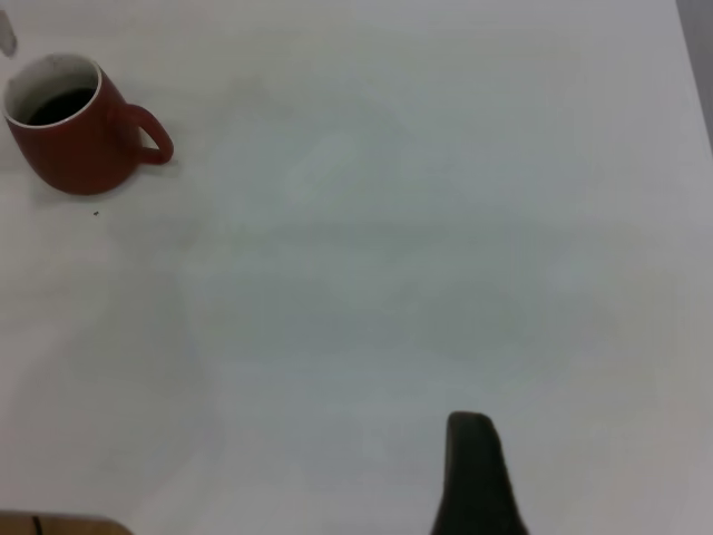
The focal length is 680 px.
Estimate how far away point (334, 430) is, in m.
0.473
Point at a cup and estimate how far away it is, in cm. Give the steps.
Pixel: (68, 128)
Endpoints: (21, 151), (124, 99)
Size in the image = sqrt((124 - 21)^2 + (151 - 99)^2) = 115 px
Real size ≈ 8.8 cm
Distance = focal length * real size / size in the image = 680 * 8.8 / 115 = 52.0 cm
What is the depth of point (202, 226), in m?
0.557
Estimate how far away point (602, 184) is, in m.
0.567
